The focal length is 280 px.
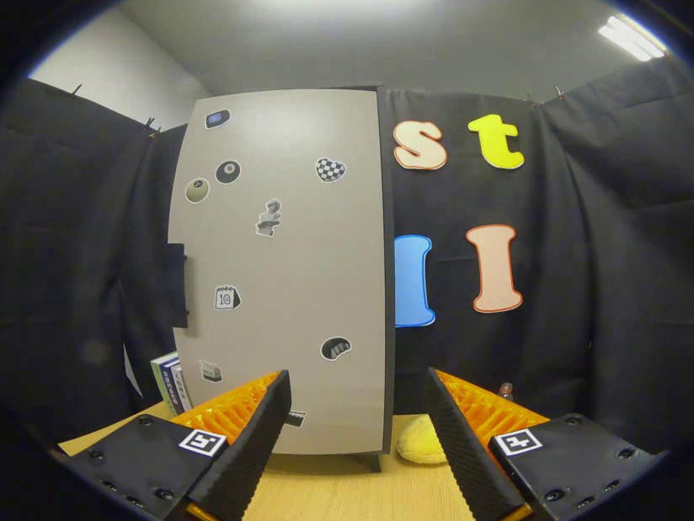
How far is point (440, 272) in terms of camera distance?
0.755m

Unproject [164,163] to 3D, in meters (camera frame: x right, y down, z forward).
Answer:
(-0.722, -0.438, 0.847)

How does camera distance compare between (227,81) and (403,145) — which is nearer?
(403,145)

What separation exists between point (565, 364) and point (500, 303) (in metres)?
0.339

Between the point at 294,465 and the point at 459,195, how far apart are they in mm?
954

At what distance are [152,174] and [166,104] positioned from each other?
2.400ft

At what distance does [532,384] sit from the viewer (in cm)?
65.4

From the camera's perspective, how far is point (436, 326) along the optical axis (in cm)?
74.5

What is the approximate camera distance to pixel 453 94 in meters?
0.805

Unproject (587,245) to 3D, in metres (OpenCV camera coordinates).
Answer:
(0.713, -0.057, 0.591)

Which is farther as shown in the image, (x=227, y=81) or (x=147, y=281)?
(x=227, y=81)

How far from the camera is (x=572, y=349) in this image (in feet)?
1.937

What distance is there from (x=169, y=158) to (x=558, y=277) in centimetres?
144.1

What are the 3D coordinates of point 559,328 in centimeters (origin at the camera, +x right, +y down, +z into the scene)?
(64.0, 23.4, 63.0)

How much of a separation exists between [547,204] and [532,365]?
1.939 ft

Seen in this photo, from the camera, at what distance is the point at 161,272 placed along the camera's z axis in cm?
81.3

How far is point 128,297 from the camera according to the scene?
0.779 metres

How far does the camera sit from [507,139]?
750 millimetres

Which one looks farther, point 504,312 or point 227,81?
point 227,81

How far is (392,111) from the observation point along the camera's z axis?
829 millimetres

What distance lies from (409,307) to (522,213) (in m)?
0.487
